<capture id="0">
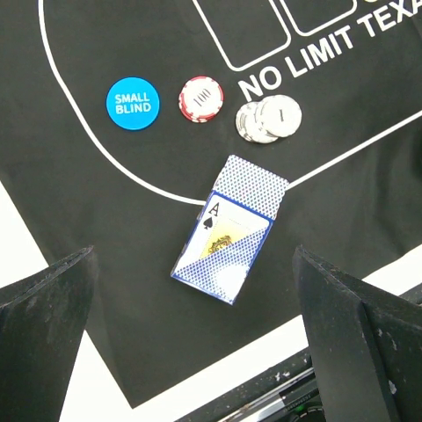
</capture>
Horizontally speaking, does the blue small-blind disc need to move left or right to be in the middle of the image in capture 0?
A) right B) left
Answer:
A
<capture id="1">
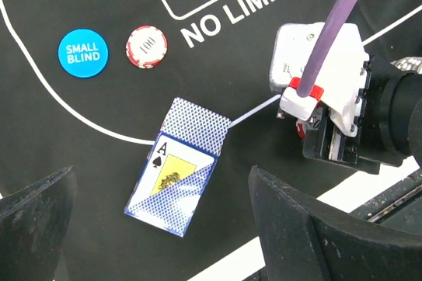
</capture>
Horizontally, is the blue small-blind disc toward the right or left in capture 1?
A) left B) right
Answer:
A
